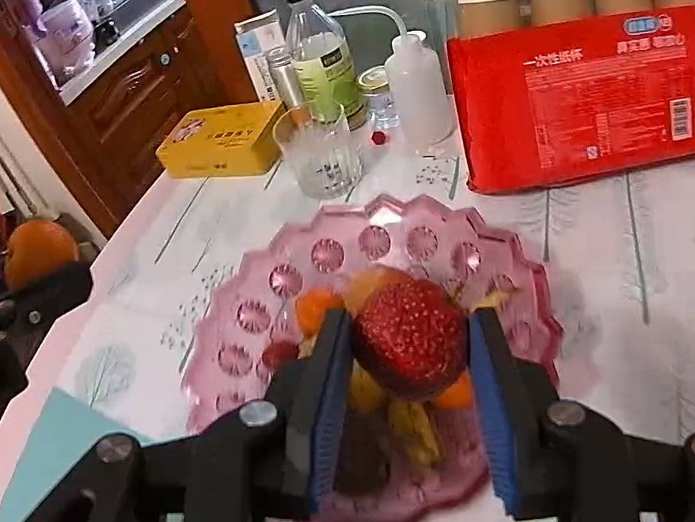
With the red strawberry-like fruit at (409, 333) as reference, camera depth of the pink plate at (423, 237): farther.
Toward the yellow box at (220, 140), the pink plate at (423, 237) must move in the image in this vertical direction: up.
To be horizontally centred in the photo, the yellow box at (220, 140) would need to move right.
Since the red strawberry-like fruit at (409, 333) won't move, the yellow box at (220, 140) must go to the right in the image to meet it.
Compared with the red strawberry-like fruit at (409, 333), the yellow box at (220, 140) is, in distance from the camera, farther.
